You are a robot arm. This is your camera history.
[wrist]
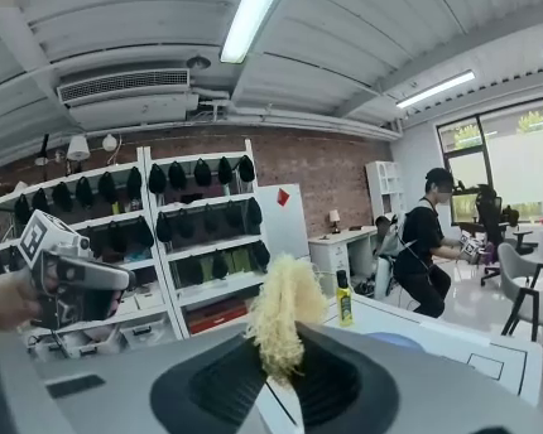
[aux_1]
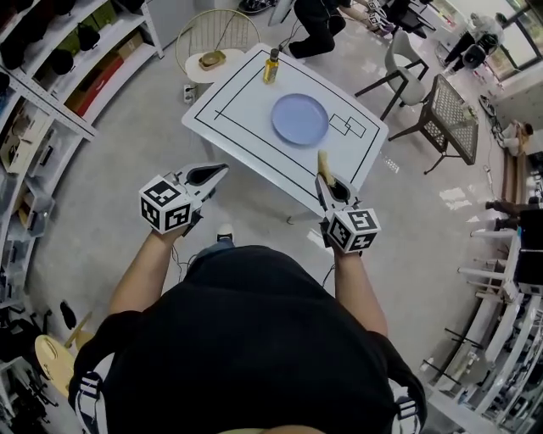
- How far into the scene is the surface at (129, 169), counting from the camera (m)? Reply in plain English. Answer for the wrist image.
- Around 1.42 m.
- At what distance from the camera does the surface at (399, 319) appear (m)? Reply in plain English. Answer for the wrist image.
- 0.54 m, roughly.
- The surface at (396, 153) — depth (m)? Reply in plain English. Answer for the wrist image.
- It's 3.96 m away.
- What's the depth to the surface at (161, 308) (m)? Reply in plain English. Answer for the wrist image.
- Around 1.47 m.
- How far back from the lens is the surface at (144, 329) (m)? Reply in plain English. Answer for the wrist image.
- It's 1.39 m away.
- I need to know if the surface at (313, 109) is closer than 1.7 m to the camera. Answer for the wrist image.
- no
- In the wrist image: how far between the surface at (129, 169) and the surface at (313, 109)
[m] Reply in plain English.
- Around 2.92 m.
